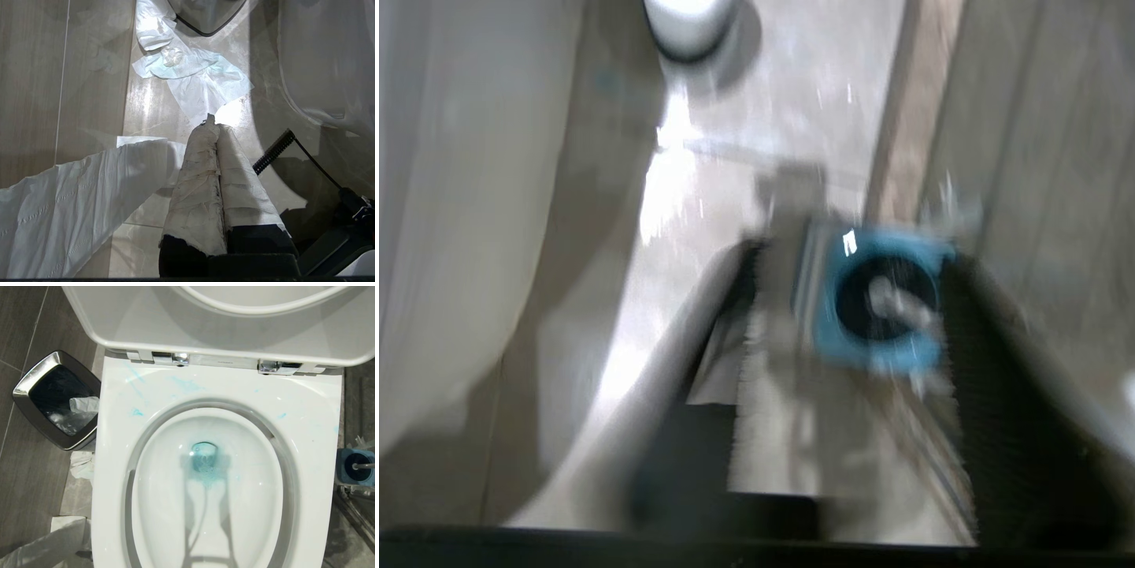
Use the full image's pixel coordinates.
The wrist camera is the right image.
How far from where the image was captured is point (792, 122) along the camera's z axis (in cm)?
52.8

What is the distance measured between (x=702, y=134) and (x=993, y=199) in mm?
320

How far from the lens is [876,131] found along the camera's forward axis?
0.54 metres

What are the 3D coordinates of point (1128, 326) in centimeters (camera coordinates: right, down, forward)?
(43.9, 5.0, 55.9)

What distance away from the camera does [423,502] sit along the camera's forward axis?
0.56 meters

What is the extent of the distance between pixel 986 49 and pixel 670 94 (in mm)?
335

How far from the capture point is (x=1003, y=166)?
0.54 m

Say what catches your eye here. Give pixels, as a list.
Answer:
- blue brush holder (880, 300)

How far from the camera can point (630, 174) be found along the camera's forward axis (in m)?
0.52

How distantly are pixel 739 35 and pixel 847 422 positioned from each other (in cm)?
42.3

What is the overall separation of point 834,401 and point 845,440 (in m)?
0.05

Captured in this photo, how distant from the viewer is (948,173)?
52.5 cm

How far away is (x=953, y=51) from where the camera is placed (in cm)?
51.0

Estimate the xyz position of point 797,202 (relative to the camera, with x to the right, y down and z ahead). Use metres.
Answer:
(0.044, -0.086, 0.538)

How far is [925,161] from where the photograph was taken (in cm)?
50.2
